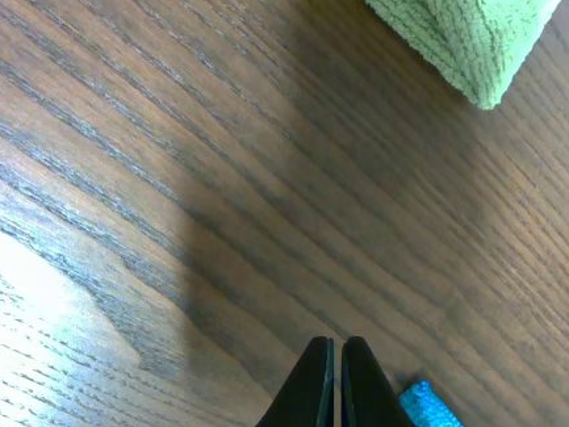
From the camera, how far is the point at [250, 84] in meters?
0.138 m
If I drew a straight line from the point at [238, 359] to the point at [250, 84], how long would it be in meters?
0.089 m
In this picture, how far from the camera is the point at [355, 114] in meters?
0.149 m
Give me the depth of the point at [238, 359]. I need it in meters.
0.144 m
How far is the point at [383, 16] from me, looking through this camera in meters?
0.145 m
